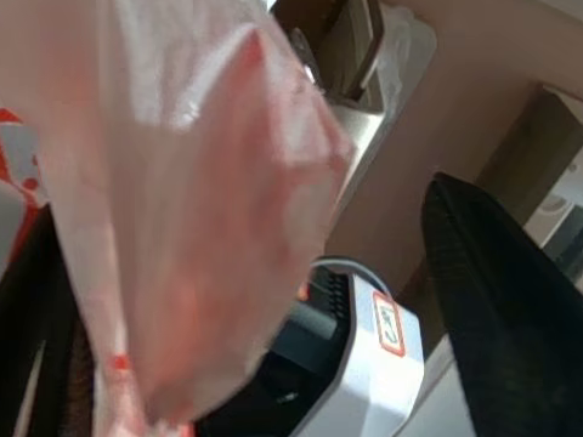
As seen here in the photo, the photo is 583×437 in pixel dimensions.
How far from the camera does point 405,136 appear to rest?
1027 millimetres

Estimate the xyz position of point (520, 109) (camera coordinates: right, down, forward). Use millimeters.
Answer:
(268, -129, 1002)

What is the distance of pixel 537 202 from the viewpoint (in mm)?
937

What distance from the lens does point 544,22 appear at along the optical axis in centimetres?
95.2

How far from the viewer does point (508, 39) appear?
964 millimetres

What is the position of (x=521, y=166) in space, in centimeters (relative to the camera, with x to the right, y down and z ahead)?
(26.5, -6.0, 98.6)

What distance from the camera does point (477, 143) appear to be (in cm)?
102.7

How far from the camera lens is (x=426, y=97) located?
3.298 feet

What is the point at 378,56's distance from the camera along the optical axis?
0.643 metres

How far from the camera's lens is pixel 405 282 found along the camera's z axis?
1083 mm

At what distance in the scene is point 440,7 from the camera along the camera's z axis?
3.130 ft
